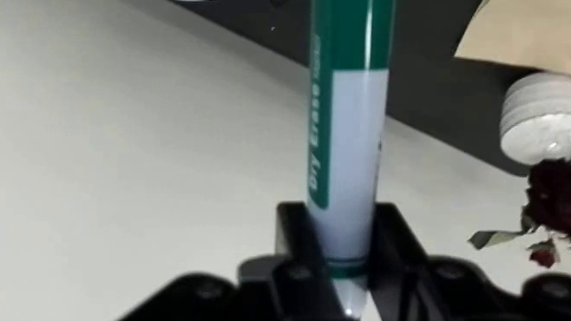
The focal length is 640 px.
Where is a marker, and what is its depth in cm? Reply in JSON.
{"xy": [356, 17], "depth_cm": 13.2}
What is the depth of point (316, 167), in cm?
14.8
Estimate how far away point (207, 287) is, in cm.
11.9
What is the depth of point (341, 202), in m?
0.149
